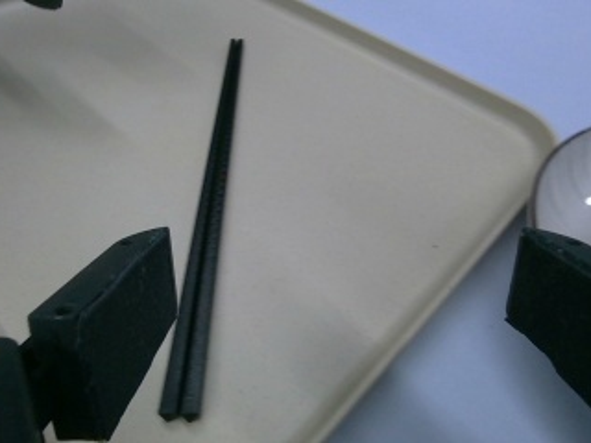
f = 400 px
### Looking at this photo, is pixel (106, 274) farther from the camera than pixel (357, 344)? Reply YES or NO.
NO

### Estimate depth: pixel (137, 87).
0.251 m

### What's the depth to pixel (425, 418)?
0.133 m

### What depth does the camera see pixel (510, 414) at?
0.133 m

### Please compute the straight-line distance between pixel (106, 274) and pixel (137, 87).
0.211 m

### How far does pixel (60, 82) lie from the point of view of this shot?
0.254 m

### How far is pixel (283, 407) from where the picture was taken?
0.133 m

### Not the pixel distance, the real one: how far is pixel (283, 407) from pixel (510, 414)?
0.077 m

